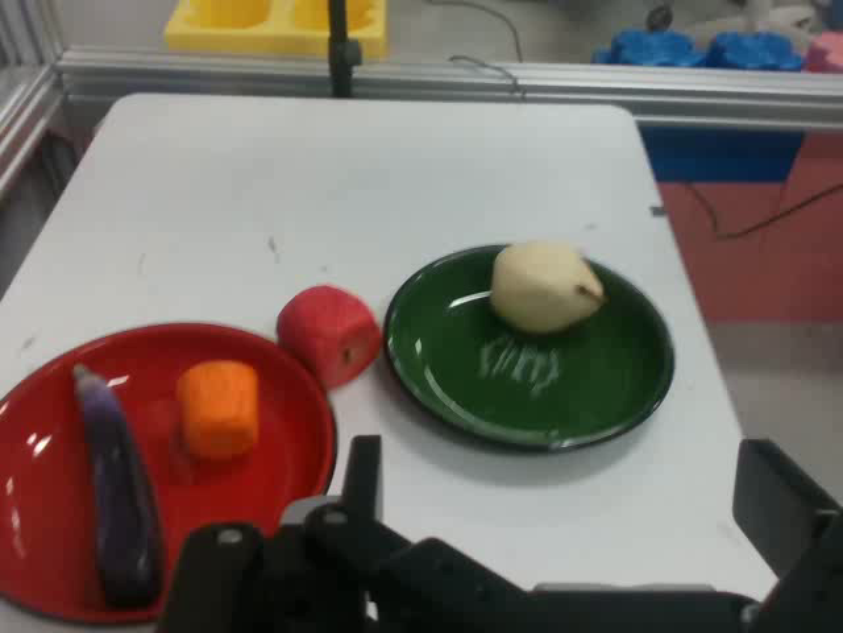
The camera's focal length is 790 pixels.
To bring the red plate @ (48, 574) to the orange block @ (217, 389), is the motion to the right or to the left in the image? Right.
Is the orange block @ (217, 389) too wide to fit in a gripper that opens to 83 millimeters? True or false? False.
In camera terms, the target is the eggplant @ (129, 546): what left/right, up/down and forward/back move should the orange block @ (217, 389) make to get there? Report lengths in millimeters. Left 31 millimeters, down 82 millimeters and back 74 millimeters.
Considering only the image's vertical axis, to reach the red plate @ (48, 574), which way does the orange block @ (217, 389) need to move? Down.
